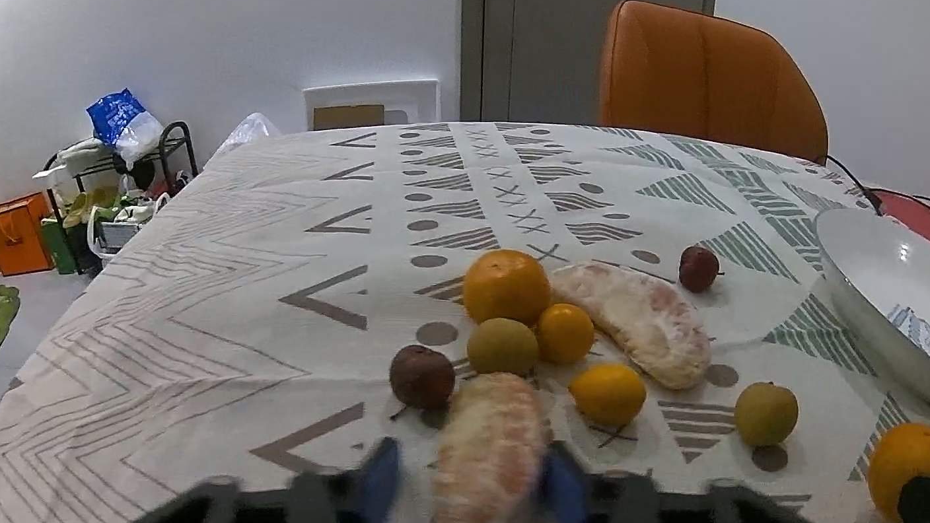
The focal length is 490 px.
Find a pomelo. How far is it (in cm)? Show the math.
Pixel: (491, 459)
Endpoints: (438, 449), (541, 474)
Apparent size = √((541 - 438)² + (474 - 449)²) = 106 px
Actual size ≈ 3.0 cm
Distance from the camera = focal length · actual size / apparent size = 490 · 3.0 / 106 = 13.9 cm
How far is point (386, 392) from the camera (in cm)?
19.6
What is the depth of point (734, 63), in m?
0.678
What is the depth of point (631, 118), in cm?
63.2
